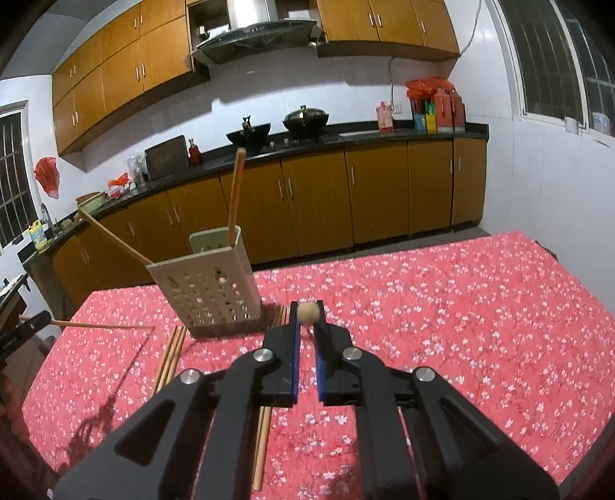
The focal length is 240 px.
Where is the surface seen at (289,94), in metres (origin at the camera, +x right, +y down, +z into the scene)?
(-0.135, -1.235, 1.565)

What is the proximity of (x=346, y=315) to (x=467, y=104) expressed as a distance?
2.061m

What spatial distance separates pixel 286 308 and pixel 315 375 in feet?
0.432

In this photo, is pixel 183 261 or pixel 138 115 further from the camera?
pixel 138 115

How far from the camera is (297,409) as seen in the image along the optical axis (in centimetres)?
21.6

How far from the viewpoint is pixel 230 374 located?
66mm

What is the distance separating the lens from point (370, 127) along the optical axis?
172.0 cm

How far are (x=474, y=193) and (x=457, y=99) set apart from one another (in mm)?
782

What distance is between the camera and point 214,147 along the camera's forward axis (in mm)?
1710

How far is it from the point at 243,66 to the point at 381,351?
205.4 cm

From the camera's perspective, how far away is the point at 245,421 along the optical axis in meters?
0.048

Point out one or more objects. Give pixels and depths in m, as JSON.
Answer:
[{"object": "perforated beige utensil holder", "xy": [215, 285], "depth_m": 0.283}]

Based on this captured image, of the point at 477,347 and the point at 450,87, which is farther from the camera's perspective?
the point at 450,87

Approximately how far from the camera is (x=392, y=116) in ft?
5.338

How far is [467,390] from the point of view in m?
0.184

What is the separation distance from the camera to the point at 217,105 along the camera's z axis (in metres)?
1.548

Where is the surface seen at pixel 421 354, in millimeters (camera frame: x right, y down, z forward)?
(141, 128, 246)

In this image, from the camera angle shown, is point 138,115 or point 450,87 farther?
point 138,115
